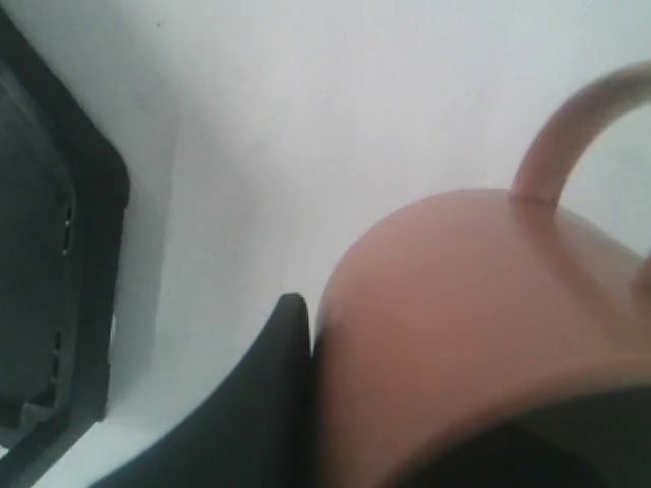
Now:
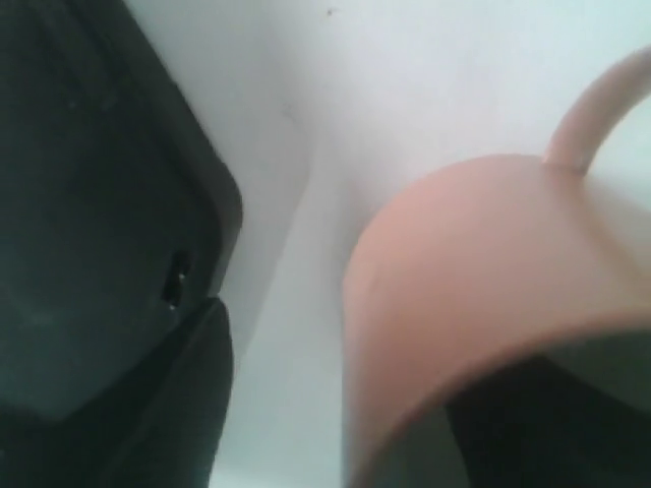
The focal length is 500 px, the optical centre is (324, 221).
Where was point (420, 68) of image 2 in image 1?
[228, 54]
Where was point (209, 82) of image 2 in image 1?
[73, 91]
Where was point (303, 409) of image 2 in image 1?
[187, 359]
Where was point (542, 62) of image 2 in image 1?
[317, 35]
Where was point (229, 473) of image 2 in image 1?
[133, 431]
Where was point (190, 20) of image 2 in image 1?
[54, 47]
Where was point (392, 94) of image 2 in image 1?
[211, 77]
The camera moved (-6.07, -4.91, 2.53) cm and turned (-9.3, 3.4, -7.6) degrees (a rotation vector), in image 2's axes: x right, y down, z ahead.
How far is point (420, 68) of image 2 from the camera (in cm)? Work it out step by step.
Match in image 1: (228, 54)
Lens distortion: small
Without the rotation = (228, 54) rotated by (9.3, -3.4, 7.6) degrees = (219, -60)
Disparity in x = 219 − 420 = -201 px
Pixels from centre = 219 − 324 = -105 px
Depth = (focal length × move right − pixels from centre × move ahead) ÷ disparity = (500 × (-6.07) − (-105) × 2.53) ÷ (-201) = (-3035 − (-265.65)) ÷ (-201) = -2769.35 ÷ (-201) = 13.8 cm
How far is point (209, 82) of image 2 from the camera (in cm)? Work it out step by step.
Match in image 1: (73, 91)
Lens distortion: small
Without the rotation = (73, 91) rotated by (9.3, -3.4, 7.6) degrees = (44, -45)
Disparity in x = 44 − 209 = -165 px
Pixels from centre = 44 − 324 = -280 px
Depth = (focal length × move right − pixels from centre × move ahead) ÷ disparity = (500 × (-6.07) − (-280) × 2.53) ÷ (-165) = (-3035 − (-708.4)) ÷ (-165) = -2326.6 ÷ (-165) = 14.1 cm
